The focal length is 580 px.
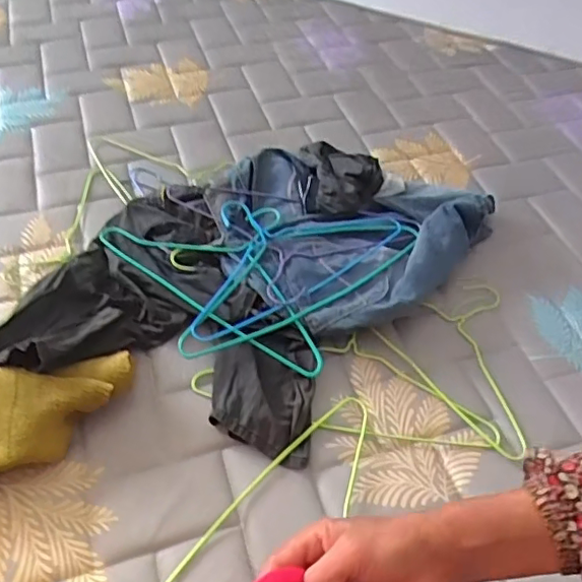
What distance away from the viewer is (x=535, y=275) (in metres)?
1.010

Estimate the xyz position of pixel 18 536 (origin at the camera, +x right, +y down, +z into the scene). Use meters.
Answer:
(-0.313, 0.283, 0.648)

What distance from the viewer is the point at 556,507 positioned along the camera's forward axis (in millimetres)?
371

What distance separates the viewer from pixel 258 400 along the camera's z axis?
75.6cm

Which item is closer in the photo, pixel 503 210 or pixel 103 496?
pixel 103 496

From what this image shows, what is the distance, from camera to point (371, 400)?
31.90 inches

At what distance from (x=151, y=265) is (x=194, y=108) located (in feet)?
1.599

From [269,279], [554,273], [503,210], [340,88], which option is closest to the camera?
[269,279]

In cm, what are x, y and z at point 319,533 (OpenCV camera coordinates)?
(2.0, 16.7, 39.3)

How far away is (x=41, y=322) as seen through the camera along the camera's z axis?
2.620ft

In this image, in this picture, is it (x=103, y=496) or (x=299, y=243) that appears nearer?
(x=103, y=496)

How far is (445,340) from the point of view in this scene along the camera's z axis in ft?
2.976

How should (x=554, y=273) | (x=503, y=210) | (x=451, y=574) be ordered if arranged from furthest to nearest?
(x=503, y=210) → (x=554, y=273) → (x=451, y=574)

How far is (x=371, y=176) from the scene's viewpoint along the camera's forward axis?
1.033m

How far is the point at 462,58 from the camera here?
159.5 centimetres

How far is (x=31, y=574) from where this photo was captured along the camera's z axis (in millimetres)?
623

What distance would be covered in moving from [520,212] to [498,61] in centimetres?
67.3

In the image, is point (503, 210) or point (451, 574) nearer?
point (451, 574)

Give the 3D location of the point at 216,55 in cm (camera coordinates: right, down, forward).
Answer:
(-17.2, -54.1, 138.1)

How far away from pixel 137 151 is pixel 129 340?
46.6 centimetres

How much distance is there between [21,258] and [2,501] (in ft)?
1.362

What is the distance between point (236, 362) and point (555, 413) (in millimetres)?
458

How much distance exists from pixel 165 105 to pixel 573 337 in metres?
0.909
